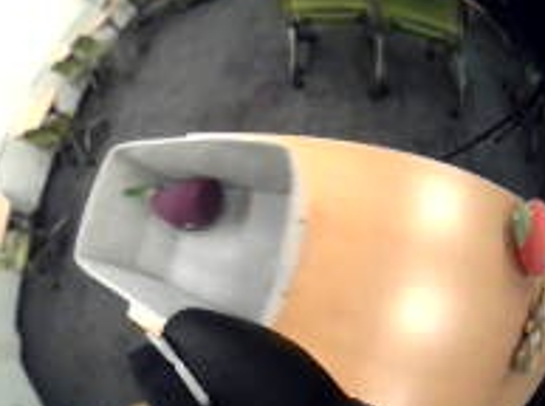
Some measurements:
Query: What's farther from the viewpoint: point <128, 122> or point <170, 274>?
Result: Measured from the camera, the farther of point <128, 122> and point <170, 274> is point <128, 122>.
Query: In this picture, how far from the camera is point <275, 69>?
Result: The distance between the lens and point <275, 69> is 1.53 metres.
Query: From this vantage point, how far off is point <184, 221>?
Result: The camera is separated from point <184, 221> by 0.39 metres.
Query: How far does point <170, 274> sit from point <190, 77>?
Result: In the real scene, point <190, 77> and point <170, 274> are separated by 1.83 metres, point to point.
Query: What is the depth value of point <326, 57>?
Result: Judging by eye, point <326, 57> is 1.49 metres from the camera.
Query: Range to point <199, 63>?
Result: From the lens, point <199, 63> is about 1.71 metres away.
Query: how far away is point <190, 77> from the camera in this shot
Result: The depth at point <190, 77> is 1.68 metres.
